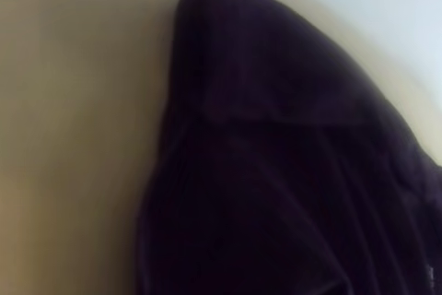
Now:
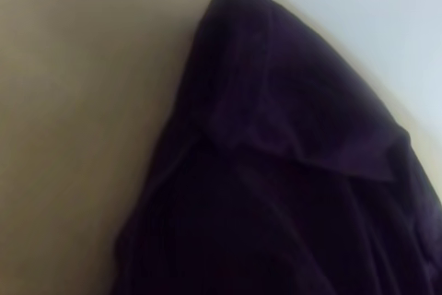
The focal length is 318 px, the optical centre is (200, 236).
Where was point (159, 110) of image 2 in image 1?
[157, 95]
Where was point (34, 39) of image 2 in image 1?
[39, 52]
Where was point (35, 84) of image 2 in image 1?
[51, 92]
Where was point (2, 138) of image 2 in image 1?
[36, 143]
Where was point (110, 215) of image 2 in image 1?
[135, 188]
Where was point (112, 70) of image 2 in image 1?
[112, 68]
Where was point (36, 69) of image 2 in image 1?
[48, 79]
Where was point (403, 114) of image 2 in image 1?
[377, 56]
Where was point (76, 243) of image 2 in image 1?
[114, 214]
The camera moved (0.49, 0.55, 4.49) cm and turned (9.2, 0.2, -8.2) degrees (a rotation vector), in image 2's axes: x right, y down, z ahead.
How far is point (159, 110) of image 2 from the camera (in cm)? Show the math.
Match in image 1: (157, 95)
Lens distortion: too large to triangulate
Estimated depth ~ 17.2 cm
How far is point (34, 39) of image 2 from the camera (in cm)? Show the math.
Match in image 1: (39, 52)
Lens distortion: too large to triangulate
Estimated depth ~ 14.1 cm
